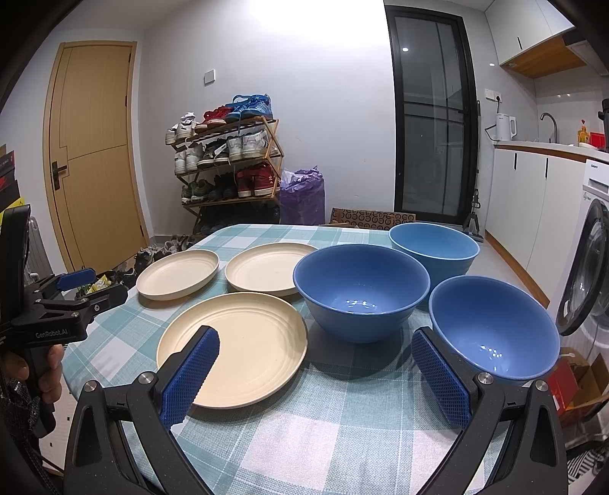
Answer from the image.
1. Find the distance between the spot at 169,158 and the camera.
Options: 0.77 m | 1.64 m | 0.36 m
1.64 m
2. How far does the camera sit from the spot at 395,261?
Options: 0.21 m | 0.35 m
0.35 m
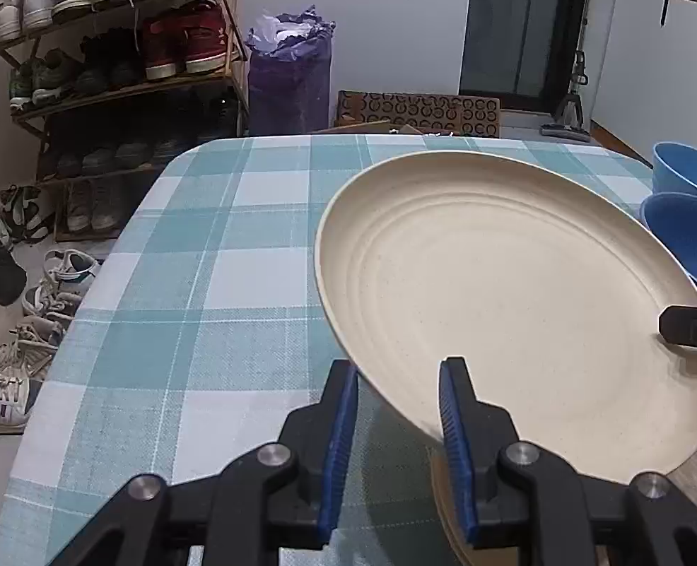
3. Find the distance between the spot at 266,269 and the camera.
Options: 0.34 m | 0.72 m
0.34 m
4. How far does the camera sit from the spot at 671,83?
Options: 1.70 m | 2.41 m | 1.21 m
1.21 m
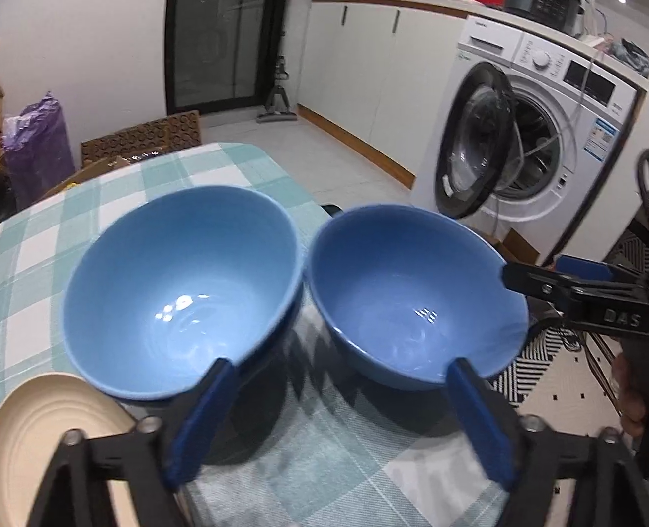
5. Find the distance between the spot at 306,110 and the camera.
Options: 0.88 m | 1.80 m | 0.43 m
1.80 m
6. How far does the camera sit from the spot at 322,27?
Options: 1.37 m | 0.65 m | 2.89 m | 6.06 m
1.37 m
